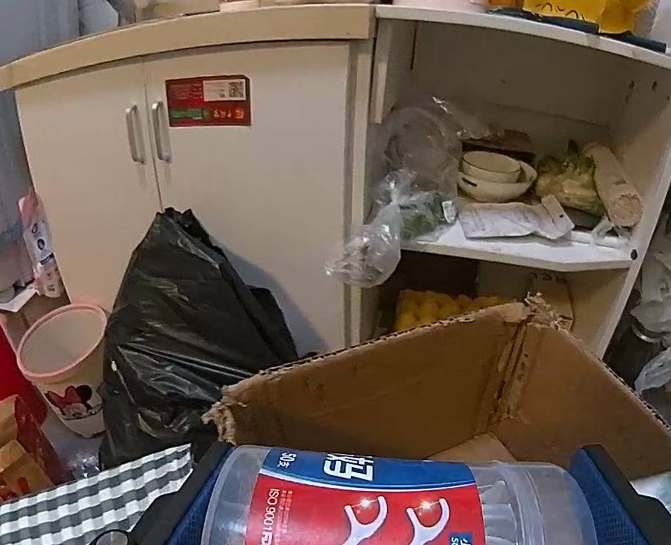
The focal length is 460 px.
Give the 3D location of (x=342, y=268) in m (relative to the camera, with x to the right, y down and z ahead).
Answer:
(0.010, -0.006, 0.737)

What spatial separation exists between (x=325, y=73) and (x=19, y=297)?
0.868m

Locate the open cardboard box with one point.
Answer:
(425, 380)

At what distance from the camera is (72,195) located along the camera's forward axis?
31.89 inches

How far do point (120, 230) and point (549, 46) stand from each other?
93.3 cm

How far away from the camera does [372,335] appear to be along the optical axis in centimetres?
97.7

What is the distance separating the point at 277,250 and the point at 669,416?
3.302 feet

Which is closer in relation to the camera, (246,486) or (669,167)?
(246,486)

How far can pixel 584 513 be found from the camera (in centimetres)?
7.8

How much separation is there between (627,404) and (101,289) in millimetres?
987

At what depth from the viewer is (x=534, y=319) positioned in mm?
298

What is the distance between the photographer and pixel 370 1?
2.031 ft

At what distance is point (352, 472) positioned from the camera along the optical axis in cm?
9.1

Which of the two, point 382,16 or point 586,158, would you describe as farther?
point 586,158

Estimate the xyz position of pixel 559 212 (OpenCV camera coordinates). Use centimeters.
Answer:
(38.6, -11.4, 74.1)

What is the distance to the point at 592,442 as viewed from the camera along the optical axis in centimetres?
26.3

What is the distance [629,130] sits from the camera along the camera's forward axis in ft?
2.431
